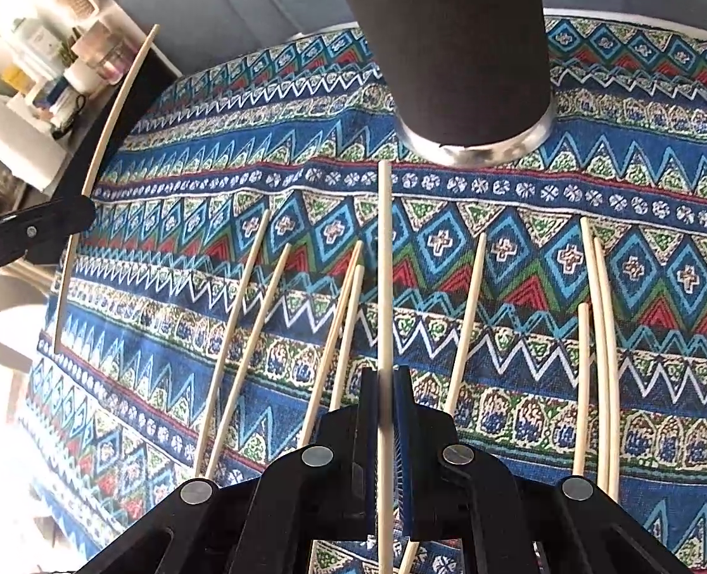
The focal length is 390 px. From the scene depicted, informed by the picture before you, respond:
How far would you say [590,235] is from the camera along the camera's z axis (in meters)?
0.180

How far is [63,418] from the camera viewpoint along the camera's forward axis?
31.5 cm

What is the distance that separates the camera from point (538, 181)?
21.0cm

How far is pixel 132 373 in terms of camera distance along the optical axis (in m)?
0.285

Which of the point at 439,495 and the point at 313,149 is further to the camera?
the point at 313,149

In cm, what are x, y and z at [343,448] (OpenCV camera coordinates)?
(-0.3, 3.7, 8.5)

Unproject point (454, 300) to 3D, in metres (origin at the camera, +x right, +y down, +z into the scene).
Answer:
(0.054, 0.007, 0.203)

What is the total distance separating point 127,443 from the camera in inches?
10.25

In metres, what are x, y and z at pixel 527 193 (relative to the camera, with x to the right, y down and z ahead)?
(0.102, -0.055, 0.209)

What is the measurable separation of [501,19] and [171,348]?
0.301 meters

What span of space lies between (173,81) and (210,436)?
0.535 meters

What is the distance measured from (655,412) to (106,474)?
39.4cm

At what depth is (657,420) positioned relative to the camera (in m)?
0.136

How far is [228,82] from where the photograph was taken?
1.339 ft

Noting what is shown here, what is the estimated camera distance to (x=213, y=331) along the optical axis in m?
0.262

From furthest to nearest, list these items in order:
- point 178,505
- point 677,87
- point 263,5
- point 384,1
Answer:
point 263,5 → point 677,87 → point 384,1 → point 178,505

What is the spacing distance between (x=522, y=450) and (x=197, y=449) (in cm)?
19.8

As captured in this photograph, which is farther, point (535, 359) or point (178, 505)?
point (535, 359)

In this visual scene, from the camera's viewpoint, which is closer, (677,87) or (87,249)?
(677,87)

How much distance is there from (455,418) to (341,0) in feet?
1.292

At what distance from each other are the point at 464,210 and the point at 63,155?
54.5 centimetres

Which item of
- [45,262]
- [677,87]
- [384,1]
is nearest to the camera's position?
[384,1]

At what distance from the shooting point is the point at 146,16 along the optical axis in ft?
1.263
